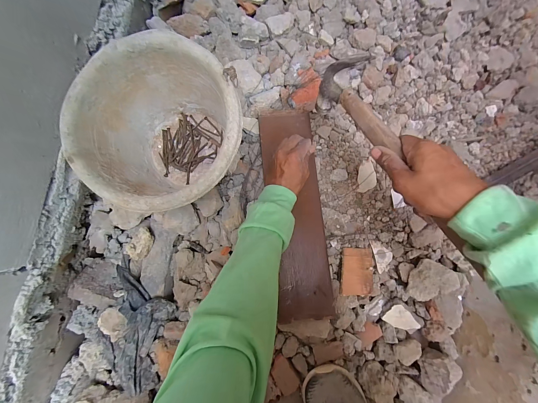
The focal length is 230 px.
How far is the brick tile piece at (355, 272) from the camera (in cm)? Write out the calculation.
Opposite edges: (357, 248), (357, 295)
Physical size ~ 9.4 cm
Size in the image = 295 - 248 = 47 px
Distance from the camera = focal length * physical size / size in the image = 230 * 9.4 / 47 = 46.0 cm
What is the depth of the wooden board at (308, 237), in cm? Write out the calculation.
Opposite edges: (285, 111), (307, 319)
Physical size ~ 40.5 cm
Size in the image = sqrt((307 - 285)**2 + (319 - 111)**2) = 209 px
Distance from the camera = focal length * physical size / size in the image = 230 * 40.5 / 209 = 44.6 cm
